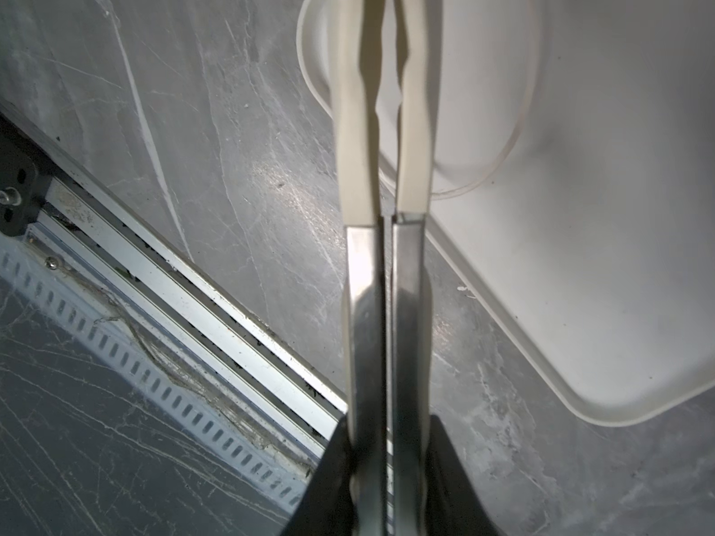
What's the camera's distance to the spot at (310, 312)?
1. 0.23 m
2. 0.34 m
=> 1
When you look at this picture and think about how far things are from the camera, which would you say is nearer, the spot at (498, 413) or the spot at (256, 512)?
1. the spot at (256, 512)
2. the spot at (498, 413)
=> 2
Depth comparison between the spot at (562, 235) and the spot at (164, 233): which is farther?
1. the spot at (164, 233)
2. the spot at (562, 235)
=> 1
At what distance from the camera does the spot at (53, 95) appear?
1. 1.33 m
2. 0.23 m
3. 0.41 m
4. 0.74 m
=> 2
